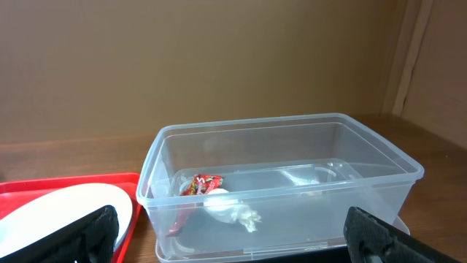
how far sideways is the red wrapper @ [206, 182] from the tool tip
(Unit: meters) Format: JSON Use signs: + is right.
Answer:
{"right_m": -0.042}
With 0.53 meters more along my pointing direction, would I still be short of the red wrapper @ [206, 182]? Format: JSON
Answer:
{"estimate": false}
